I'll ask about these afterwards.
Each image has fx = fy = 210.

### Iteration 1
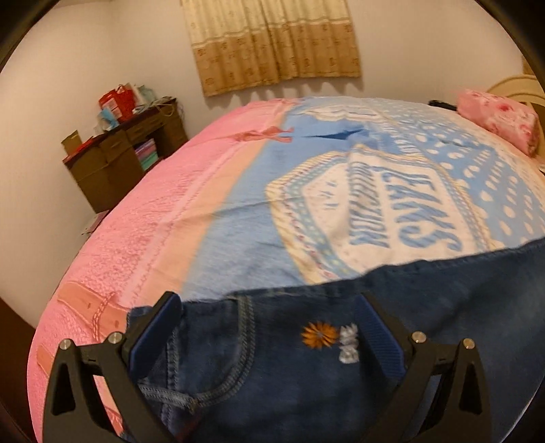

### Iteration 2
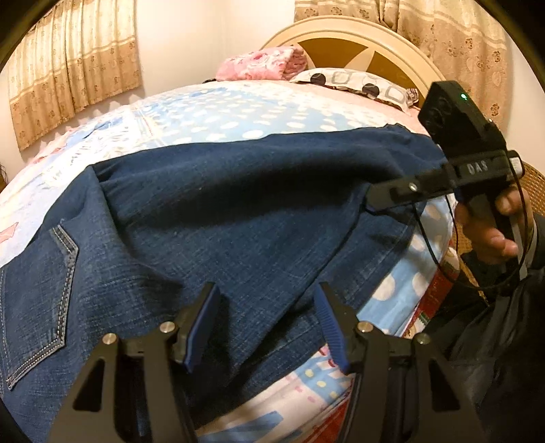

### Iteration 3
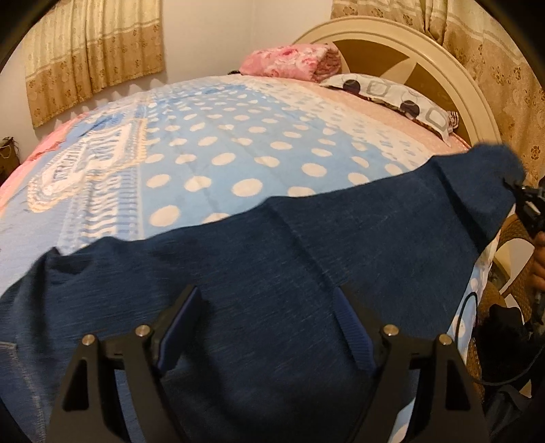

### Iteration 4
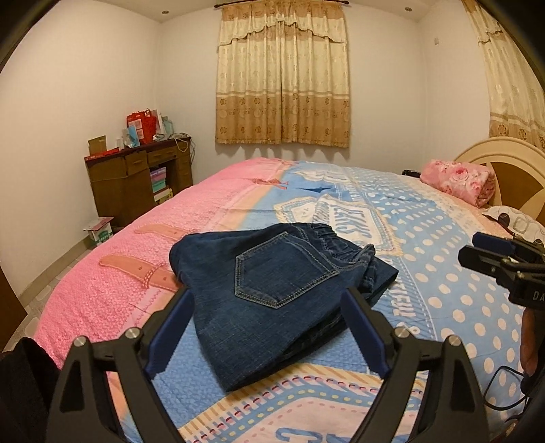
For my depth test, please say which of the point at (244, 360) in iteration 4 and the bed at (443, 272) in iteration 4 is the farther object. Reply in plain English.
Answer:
Of the point at (244, 360) in iteration 4 and the bed at (443, 272) in iteration 4, the more distant from the viewpoint is the bed at (443, 272) in iteration 4.
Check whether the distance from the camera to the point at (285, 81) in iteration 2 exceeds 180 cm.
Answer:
no
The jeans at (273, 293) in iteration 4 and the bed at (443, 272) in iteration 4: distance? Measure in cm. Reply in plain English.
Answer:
Measured in 3D, the distance from the jeans at (273, 293) in iteration 4 to the bed at (443, 272) in iteration 4 is 37.6 cm.
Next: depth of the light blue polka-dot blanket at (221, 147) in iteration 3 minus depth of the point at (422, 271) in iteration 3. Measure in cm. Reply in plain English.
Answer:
The depth of the light blue polka-dot blanket at (221, 147) in iteration 3 exceeds that of the point at (422, 271) in iteration 3 by 12.6 cm.
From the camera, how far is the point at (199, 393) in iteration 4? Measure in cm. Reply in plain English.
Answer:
The camera is separated from the point at (199, 393) in iteration 4 by 17.0 cm.
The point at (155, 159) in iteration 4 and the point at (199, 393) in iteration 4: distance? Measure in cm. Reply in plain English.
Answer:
The real-world distance between the point at (155, 159) in iteration 4 and the point at (199, 393) in iteration 4 is approximately 201.9 cm.
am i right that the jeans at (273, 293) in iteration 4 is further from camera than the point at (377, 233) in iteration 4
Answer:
no
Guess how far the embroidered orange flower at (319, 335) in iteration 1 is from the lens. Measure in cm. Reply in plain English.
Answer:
From the lens, the embroidered orange flower at (319, 335) in iteration 1 is about 13.2 cm away.
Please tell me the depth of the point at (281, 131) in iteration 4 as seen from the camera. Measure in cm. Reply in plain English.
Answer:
From where the picture was taken, the point at (281, 131) in iteration 4 is about 203.2 cm away.
